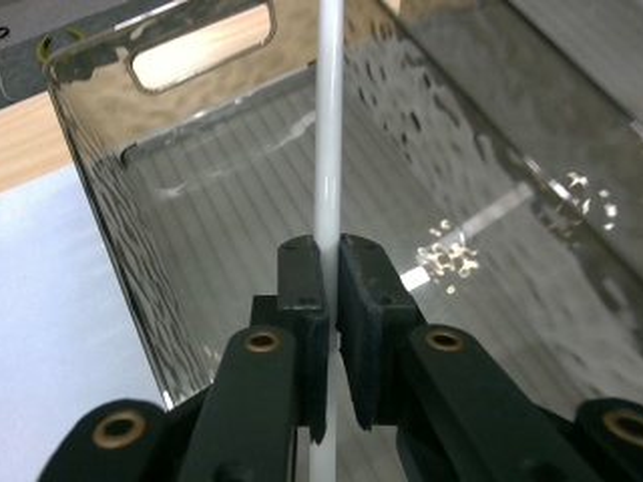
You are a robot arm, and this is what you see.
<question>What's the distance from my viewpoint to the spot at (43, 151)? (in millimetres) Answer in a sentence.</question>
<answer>The camera sees the spot at (43, 151) at a depth of 289 mm.</answer>
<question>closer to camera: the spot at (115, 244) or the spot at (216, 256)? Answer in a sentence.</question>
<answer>In this photo, of the spot at (115, 244) and the spot at (216, 256), the one closer to the camera is the spot at (115, 244).</answer>
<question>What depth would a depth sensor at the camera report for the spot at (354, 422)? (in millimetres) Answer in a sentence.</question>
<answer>The spot at (354, 422) is at a depth of 197 mm.</answer>
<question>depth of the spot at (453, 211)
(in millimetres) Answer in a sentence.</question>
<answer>The distance from the camera to the spot at (453, 211) is 231 mm.</answer>
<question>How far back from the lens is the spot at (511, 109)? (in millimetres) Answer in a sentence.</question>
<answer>In this image, the depth of the spot at (511, 109) is roughly 228 mm.</answer>
